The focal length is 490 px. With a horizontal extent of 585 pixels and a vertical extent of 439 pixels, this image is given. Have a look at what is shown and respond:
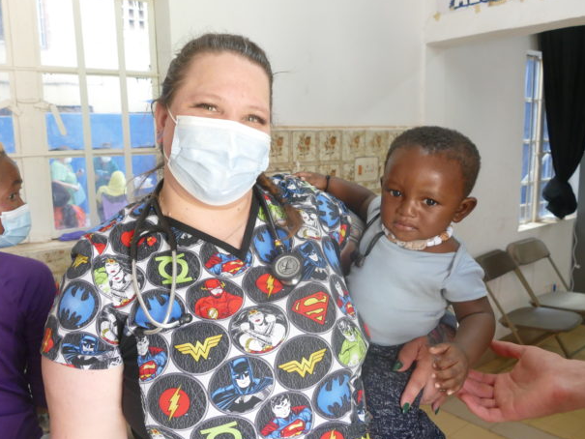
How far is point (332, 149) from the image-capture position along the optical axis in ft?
9.27

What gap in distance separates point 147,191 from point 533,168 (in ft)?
14.1

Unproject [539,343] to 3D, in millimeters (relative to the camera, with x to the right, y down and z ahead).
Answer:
(2257, 1139, 4577)

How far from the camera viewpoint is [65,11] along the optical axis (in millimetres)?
2069

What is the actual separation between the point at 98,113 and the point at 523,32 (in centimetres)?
246

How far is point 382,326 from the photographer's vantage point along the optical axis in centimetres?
127

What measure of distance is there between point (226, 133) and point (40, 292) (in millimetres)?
906

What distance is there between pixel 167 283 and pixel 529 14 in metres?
2.72

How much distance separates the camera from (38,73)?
2.03 metres

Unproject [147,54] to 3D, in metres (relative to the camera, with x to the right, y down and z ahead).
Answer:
(-0.68, -0.78, 2.31)

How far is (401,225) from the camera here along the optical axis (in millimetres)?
1266

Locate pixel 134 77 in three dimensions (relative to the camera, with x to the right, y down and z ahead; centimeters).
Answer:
(-74, -67, 230)

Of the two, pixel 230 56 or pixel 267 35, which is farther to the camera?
pixel 267 35

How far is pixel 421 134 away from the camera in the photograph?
51.6 inches

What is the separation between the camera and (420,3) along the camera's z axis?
3.29m

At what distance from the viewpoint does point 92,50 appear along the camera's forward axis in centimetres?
218

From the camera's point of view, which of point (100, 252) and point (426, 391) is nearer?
point (100, 252)

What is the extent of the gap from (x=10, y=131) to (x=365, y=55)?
1985 mm

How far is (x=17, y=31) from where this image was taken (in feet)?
6.45

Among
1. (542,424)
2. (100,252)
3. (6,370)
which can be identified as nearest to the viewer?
(100,252)

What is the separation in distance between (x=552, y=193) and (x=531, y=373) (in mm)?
4214

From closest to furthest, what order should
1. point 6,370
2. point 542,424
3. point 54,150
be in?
1. point 6,370
2. point 54,150
3. point 542,424
